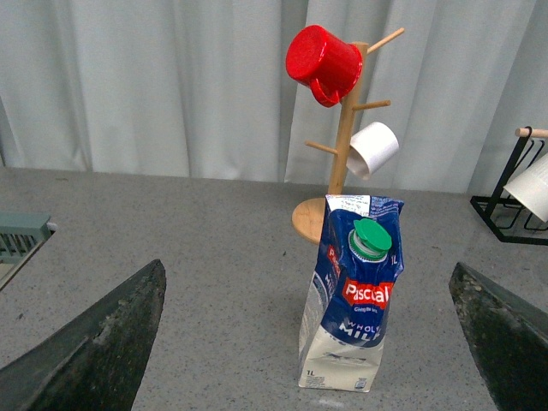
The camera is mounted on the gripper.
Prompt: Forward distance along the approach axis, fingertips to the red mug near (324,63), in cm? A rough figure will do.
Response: 34 centimetres.

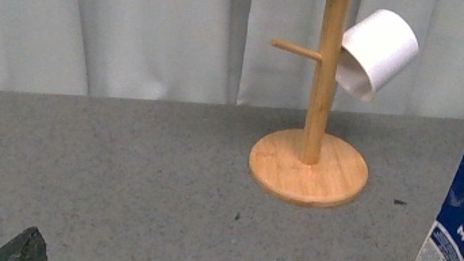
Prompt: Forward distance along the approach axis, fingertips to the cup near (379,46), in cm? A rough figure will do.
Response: 41 centimetres.

